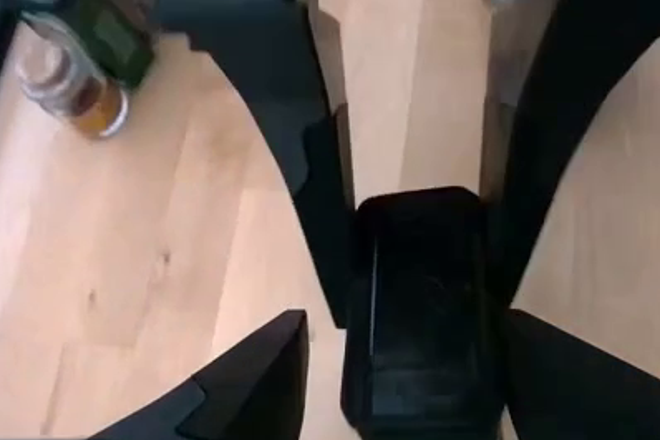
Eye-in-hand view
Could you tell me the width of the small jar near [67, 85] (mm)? 39
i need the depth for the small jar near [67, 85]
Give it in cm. 30.9
